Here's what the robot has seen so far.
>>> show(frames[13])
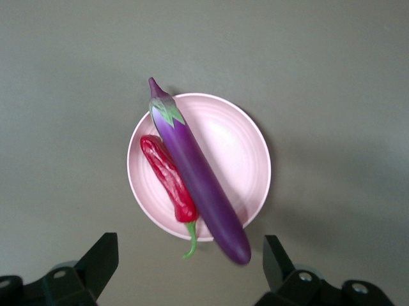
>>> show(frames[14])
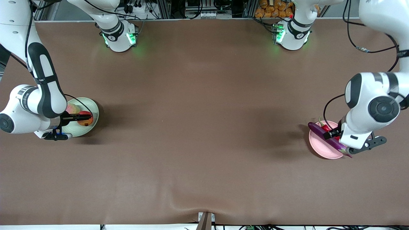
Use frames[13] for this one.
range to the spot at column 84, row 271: 11 cm
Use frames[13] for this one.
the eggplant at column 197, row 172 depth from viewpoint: 30 cm
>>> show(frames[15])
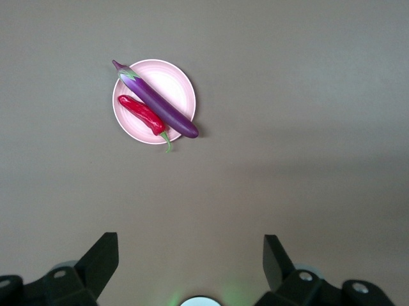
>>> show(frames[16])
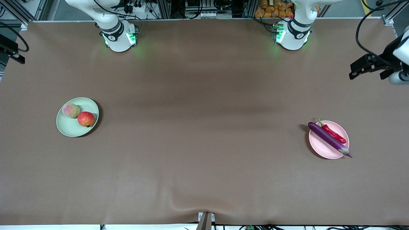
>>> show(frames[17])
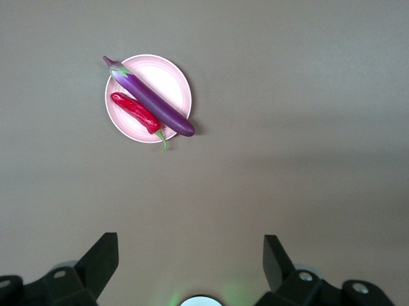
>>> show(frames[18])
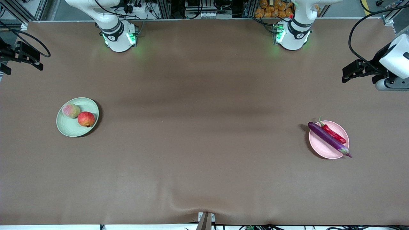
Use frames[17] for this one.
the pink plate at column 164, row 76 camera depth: 57 cm
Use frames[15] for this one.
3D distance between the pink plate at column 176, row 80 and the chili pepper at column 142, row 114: 12 cm
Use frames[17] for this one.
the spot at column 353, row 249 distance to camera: 66 cm
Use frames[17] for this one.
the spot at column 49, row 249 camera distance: 69 cm
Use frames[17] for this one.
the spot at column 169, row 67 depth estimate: 55 cm
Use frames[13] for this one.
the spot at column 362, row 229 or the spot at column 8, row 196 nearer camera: The spot at column 362, row 229
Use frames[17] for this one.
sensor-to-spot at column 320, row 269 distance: 68 cm
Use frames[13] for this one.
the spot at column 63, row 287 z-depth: 10 cm
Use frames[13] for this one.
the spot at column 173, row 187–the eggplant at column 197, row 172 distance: 5 cm
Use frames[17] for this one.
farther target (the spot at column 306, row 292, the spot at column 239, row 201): The spot at column 239, row 201
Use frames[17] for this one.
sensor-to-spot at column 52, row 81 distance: 59 cm
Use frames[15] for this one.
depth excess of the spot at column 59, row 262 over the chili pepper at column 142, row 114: 13 cm
